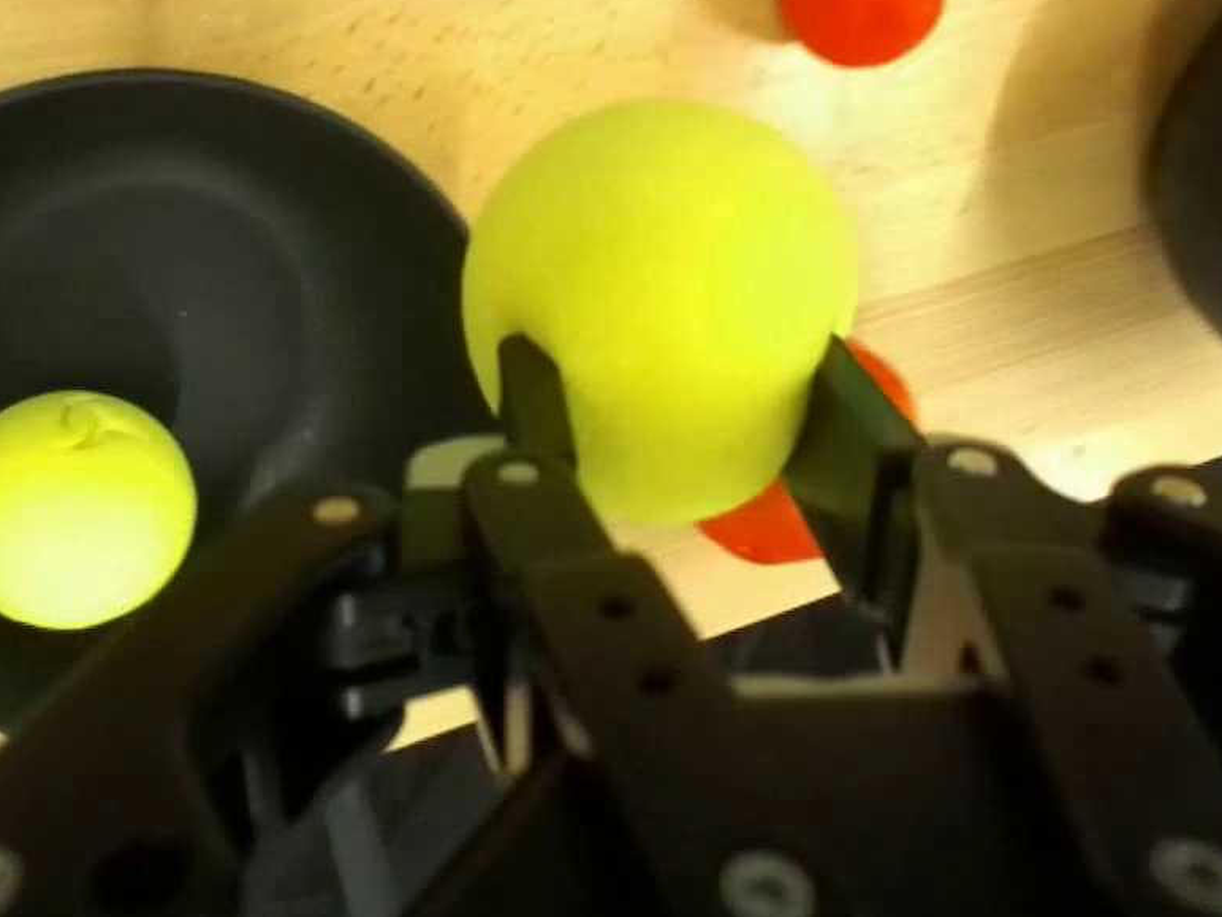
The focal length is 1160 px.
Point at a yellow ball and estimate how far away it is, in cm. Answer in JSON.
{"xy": [660, 270], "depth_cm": 15.0}
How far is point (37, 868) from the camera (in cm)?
7.5
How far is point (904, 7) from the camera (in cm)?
29.5
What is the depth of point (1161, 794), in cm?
7.4
